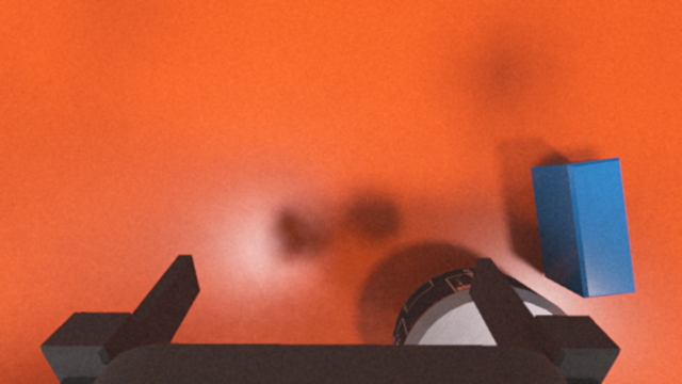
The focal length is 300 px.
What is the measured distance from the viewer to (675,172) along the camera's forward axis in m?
0.151

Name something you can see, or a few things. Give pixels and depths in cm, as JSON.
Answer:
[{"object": "block", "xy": [584, 226], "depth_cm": 12.6}]

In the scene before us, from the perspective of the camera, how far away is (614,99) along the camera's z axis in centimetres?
15.2

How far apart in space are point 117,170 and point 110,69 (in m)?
0.058

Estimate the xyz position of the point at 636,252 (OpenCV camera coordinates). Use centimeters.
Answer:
(15.3, 3.1, 15.4)

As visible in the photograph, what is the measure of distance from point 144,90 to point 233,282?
0.398 ft

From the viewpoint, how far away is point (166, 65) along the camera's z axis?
0.169 meters

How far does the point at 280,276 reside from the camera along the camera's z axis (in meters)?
0.169

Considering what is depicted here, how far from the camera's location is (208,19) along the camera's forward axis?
16.6 cm

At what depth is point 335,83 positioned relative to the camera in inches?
6.39

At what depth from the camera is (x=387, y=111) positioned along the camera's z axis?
161 mm

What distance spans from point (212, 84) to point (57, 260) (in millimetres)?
142

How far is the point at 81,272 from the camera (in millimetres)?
178

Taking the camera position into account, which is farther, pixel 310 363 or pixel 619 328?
pixel 619 328

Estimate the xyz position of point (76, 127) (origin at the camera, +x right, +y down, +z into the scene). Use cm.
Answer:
(-15.5, -3.8, 17.5)

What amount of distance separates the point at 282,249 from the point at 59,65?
0.169 metres

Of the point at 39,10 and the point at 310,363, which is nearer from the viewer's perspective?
the point at 310,363
